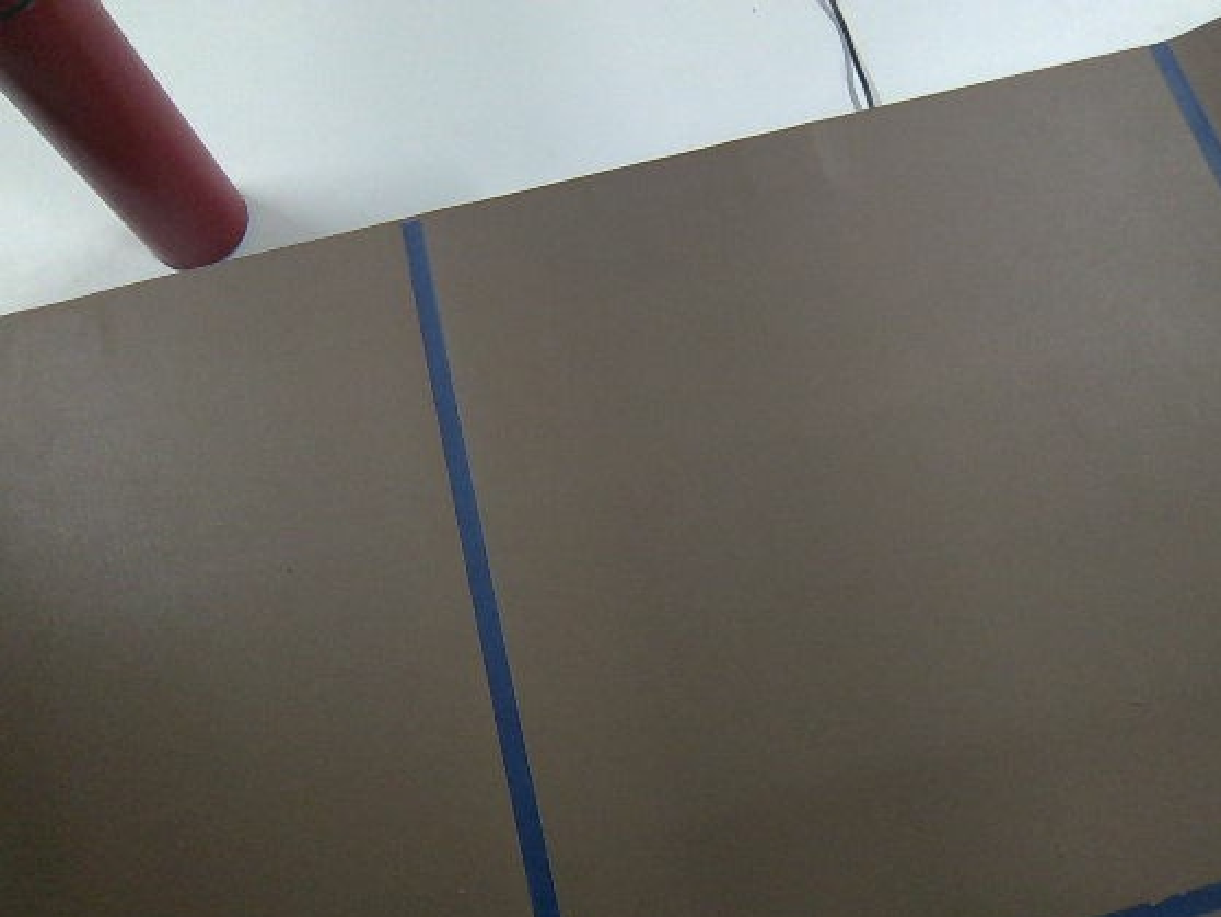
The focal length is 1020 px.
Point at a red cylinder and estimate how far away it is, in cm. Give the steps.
Pixel: (110, 110)
Edges: (68, 163), (165, 92)
Size in the image = sqrt((165 - 68)^2 + (163 - 92)^2) = 120 px
True size: about 6.1 cm
Distance = focal length * true size / size in the image = 1020 * 6.1 / 120 = 51.9 cm
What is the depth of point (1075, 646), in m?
0.435
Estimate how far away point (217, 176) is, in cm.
59.0
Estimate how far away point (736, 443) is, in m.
0.469
